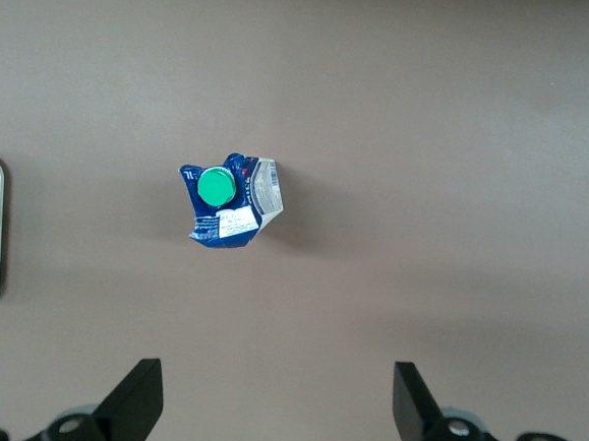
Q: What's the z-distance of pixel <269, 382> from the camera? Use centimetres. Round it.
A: Approx. 58 centimetres
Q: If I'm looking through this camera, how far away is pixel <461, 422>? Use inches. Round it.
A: Approx. 4 inches
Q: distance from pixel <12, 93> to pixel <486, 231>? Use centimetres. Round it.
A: Approx. 67 centimetres
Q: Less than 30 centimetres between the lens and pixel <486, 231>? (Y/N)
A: N
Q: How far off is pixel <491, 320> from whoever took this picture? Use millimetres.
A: Approx. 541 millimetres
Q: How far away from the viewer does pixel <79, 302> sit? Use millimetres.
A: Approx. 581 millimetres
